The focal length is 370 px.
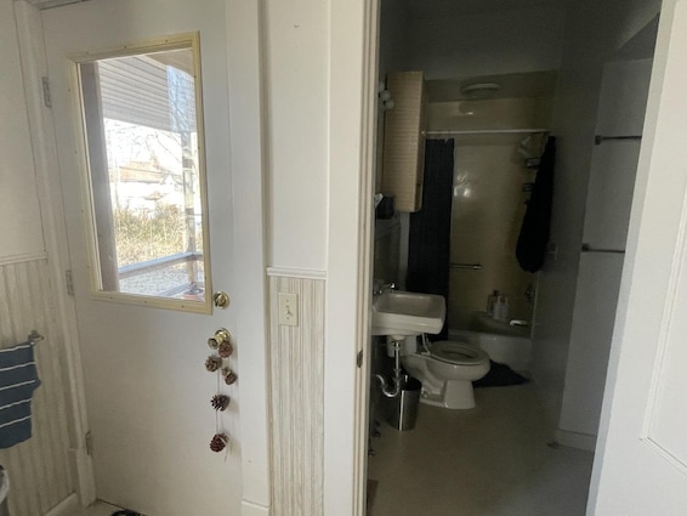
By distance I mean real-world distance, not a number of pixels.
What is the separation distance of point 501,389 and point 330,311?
2238 millimetres

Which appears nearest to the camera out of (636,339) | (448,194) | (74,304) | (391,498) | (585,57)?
(636,339)

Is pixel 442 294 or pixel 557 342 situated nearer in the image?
pixel 557 342

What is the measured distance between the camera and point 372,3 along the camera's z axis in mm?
1007

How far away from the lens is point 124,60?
1279 millimetres

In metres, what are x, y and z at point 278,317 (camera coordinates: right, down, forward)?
(-0.21, 0.19, 1.19)

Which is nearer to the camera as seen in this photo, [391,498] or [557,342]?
[391,498]

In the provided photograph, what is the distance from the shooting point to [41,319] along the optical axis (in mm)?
1423

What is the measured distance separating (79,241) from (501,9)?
2980mm

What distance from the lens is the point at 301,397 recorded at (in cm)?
123

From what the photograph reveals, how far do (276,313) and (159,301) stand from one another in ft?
1.62

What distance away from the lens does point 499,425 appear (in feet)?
7.76

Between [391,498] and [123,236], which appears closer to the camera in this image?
[123,236]

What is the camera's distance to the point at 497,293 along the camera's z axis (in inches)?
132

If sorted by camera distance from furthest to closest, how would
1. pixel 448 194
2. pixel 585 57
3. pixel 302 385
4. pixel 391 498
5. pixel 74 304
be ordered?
pixel 448 194 → pixel 585 57 → pixel 391 498 → pixel 74 304 → pixel 302 385

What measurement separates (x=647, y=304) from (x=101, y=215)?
1711 mm

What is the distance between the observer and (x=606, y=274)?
1.90 m

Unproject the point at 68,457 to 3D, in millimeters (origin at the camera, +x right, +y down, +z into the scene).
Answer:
(-1197, 866, 1576)

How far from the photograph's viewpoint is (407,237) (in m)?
3.26

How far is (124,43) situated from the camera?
1.24 metres

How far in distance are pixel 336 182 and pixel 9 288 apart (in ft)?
4.12

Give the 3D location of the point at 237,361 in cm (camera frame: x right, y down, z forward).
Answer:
(-37, 36, 129)

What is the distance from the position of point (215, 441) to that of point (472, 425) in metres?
1.68
